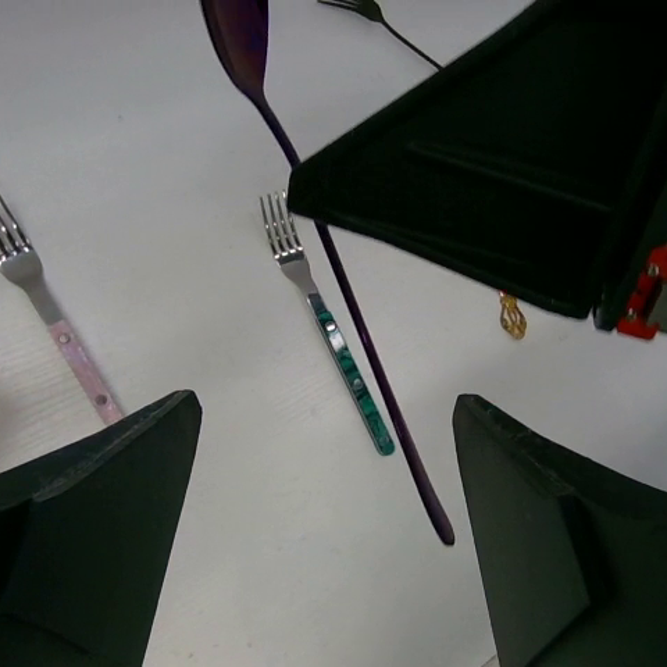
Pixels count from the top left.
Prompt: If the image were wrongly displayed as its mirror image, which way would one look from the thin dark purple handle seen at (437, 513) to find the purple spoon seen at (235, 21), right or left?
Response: Right

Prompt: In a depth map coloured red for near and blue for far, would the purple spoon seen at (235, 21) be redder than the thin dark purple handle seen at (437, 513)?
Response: Yes

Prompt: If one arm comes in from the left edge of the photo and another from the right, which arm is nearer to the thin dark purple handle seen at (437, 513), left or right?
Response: Right

